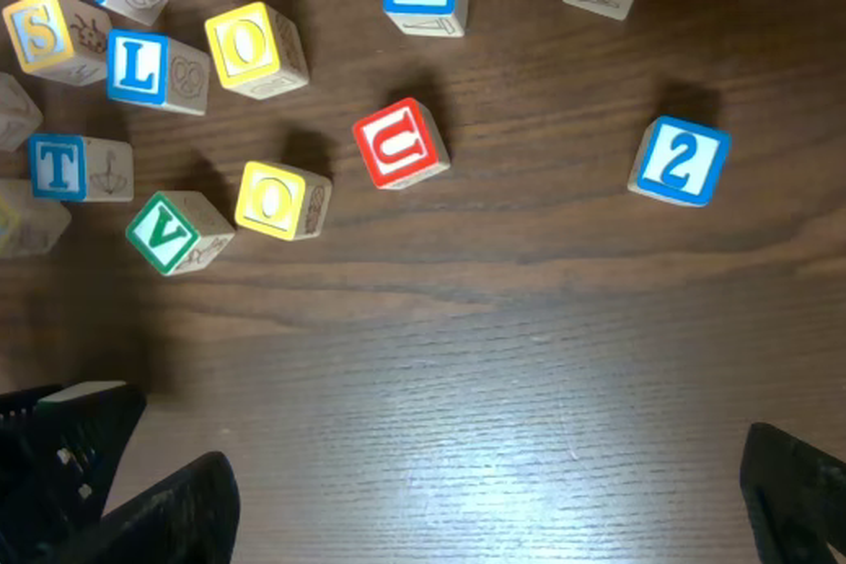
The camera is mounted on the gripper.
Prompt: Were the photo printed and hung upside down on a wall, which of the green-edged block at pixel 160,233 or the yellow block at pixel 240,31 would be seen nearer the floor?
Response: The yellow block.

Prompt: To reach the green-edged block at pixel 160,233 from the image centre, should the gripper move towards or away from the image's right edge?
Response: Away from.

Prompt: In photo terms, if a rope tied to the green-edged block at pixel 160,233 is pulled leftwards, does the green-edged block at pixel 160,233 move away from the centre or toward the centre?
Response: Away from the centre.

